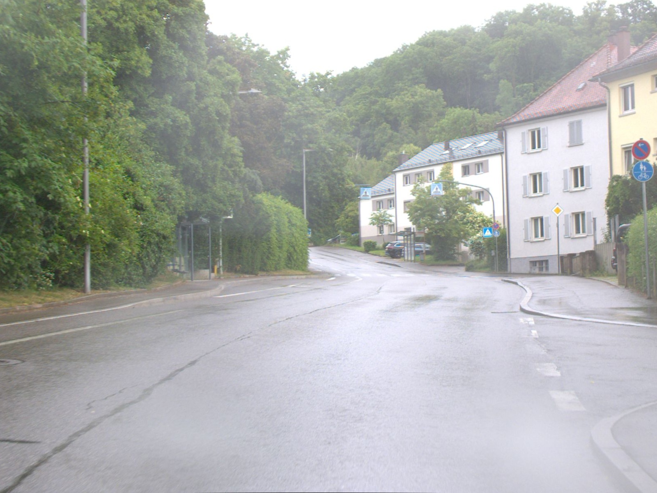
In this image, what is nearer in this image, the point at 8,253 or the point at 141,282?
the point at 8,253

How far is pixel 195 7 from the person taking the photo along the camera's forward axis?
43.0 m

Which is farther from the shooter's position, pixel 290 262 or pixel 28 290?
pixel 290 262

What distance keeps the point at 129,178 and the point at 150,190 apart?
3.00 m

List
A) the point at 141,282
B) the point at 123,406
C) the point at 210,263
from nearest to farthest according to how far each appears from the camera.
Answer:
1. the point at 123,406
2. the point at 141,282
3. the point at 210,263

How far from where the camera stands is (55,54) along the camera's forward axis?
89.4 feet

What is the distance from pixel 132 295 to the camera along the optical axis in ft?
104

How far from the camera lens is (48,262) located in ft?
97.9

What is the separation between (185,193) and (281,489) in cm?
3100

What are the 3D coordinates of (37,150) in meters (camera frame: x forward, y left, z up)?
(27.69, 5.75, 1.87)

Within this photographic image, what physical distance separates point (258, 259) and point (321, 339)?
48.4 metres

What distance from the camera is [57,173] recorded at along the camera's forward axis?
27.8 metres

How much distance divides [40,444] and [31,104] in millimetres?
19707

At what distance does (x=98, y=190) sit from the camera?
105 ft

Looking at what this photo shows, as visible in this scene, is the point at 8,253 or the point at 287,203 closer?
the point at 8,253

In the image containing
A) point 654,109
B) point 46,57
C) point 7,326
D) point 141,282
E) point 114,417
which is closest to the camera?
point 114,417

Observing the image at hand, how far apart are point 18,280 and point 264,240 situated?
40.1 metres

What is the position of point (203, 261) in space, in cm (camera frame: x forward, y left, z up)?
(5840, 521, -62)

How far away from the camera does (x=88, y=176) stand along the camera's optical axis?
3084cm

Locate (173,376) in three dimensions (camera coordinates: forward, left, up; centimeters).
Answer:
(1451, 161, -134)

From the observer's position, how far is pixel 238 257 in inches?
2465

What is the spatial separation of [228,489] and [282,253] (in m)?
66.7

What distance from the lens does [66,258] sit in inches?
1237
